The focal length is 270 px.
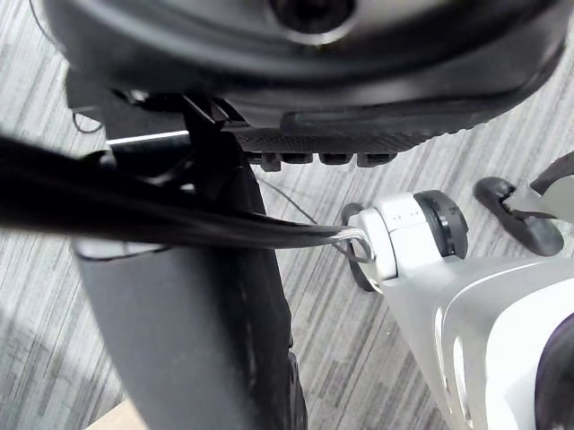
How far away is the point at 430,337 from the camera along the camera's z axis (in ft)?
0.668

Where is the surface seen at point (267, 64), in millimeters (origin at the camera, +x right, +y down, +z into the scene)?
(-4, -26, 45)

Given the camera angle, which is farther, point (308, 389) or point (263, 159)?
point (308, 389)

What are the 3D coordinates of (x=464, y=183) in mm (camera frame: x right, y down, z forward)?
(342, -73, 533)

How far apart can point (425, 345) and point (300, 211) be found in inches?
16.54

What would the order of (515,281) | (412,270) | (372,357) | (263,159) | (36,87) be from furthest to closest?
(36,87) > (372,357) > (412,270) > (515,281) > (263,159)

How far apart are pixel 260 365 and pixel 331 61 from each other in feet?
0.217

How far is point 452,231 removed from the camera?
10.90 inches

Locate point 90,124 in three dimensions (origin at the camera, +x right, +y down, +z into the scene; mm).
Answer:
(-546, -261, 734)

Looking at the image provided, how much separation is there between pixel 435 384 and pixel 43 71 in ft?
3.803

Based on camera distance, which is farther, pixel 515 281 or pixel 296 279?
pixel 296 279

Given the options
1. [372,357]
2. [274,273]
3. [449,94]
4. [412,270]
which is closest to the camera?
[449,94]

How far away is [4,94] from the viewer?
814mm

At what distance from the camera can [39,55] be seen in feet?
2.570

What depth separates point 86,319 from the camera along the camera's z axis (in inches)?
29.00

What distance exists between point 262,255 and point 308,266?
0.541 m

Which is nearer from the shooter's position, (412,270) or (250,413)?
(250,413)

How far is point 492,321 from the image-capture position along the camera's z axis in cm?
14.1

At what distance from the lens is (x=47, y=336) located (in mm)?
770

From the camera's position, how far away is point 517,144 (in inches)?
20.21

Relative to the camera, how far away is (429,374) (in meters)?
0.207

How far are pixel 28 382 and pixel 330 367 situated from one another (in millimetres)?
908

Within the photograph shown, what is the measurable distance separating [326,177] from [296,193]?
0.077 metres
